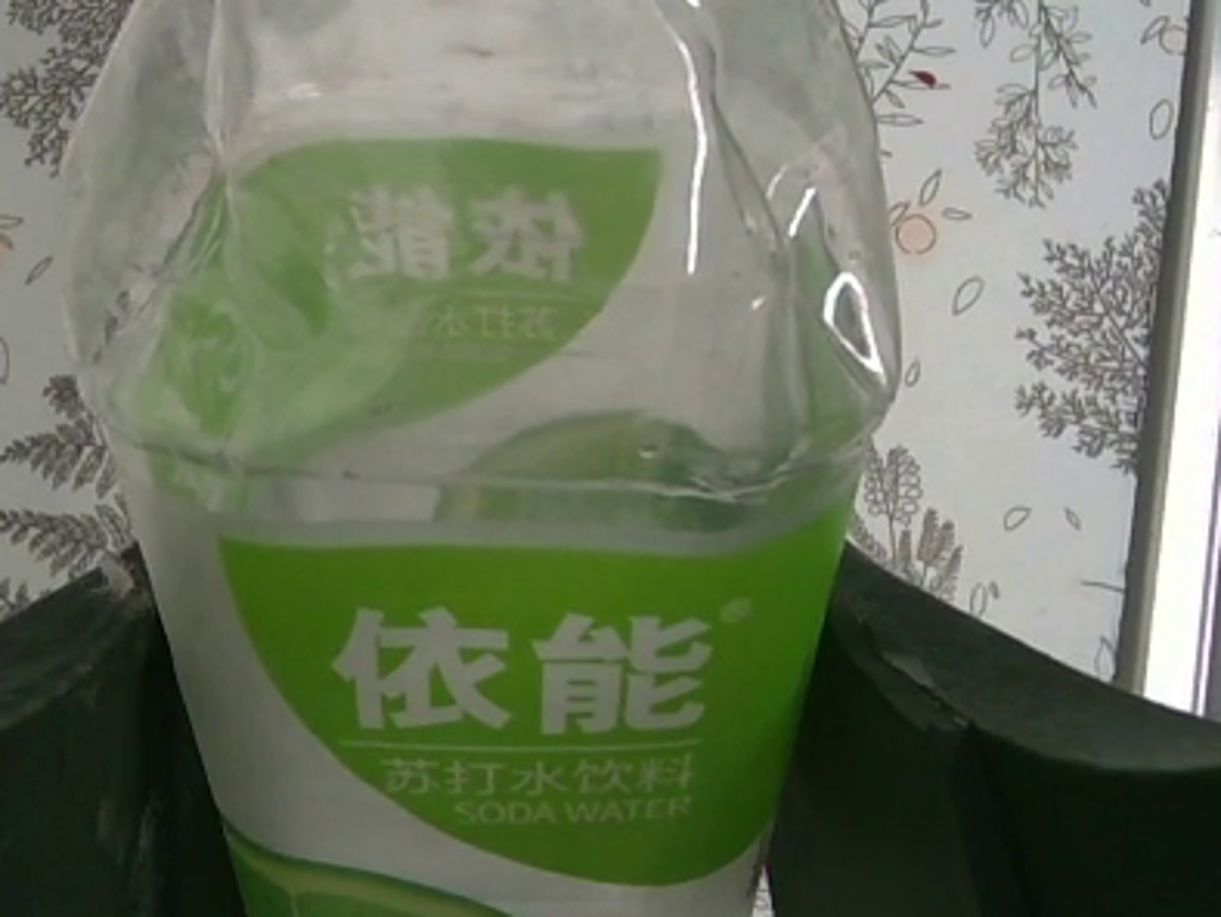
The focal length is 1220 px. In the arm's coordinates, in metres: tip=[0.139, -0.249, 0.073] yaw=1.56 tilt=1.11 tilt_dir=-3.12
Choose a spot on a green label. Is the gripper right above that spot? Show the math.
Green label: at (577, 710)
Where the gripper would land: (503, 493)
Error right in the picture ≈ 0.009 m
Error up in the picture ≈ -0.022 m
Picture right, in the arm's axes = (cos(yaw), sin(yaw)) = (cos(1.56), sin(1.56)) = (0.011, 1.000)
Picture up, in the arm's axes = (-sin(yaw), cos(yaw)) = (-1.000, 0.011)
Move = error right * picture right + error up * picture up = 0.009 * (0.011, 1.000) + (-0.022) * (-1.000, 0.011) = (0.022, 0.009) m
Target = tip + move = (0.139, -0.249) + (0.022, 0.009) = (0.161, -0.240) m
Distance to move = sqrt(0.022^2 + 0.009^2) = 0.024 m
Lined up (within 0.02 m)? 0.024 >= 0.02, so no
